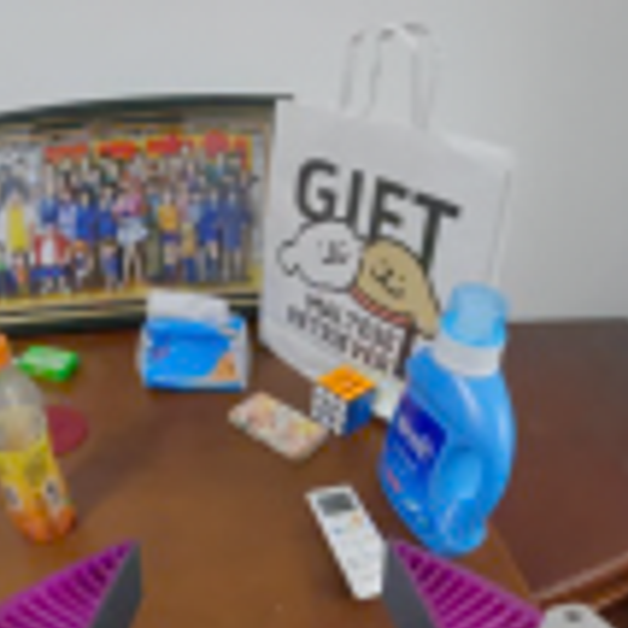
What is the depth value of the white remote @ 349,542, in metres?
0.445 m
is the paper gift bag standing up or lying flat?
Standing upright
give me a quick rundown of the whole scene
A brown table against a pale wall holds a mix of household items, including a white paper bag, a framed group picture, a tissue pack, a puzzle cube, a remote and a couple of bottles. Two purple ribbed gripper fingers show at the bottom edge.
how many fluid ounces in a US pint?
16 fl oz
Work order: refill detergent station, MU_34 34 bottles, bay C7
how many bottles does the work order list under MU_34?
34 bottles
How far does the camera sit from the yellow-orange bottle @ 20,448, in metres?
0.358 m
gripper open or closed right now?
Open
